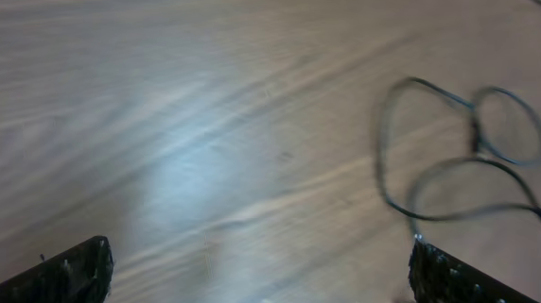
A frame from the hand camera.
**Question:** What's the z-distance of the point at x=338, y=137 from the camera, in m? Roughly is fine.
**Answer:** 0.32 meters

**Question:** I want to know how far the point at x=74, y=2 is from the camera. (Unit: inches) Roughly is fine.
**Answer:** 10 inches

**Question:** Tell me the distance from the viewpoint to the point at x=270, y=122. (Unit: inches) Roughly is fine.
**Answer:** 12 inches

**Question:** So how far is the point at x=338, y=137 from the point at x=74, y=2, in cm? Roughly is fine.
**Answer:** 27 centimeters

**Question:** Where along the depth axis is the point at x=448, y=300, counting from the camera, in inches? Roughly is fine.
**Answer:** 3 inches

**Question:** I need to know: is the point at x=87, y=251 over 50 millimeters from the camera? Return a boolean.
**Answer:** true

